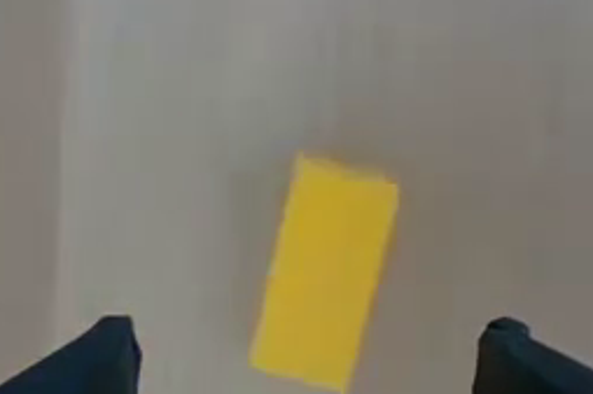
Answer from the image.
**Question:** Width of the yellow block @ (323, 273) please.
**Answer:** around 2.9 centimetres

**Question:** how far away is the yellow block @ (323, 273) from the camera in this shot
**Answer:** around 20.6 centimetres

**Question:** What's the physical length of the yellow block @ (323, 273)?
**Answer:** around 6.0 centimetres

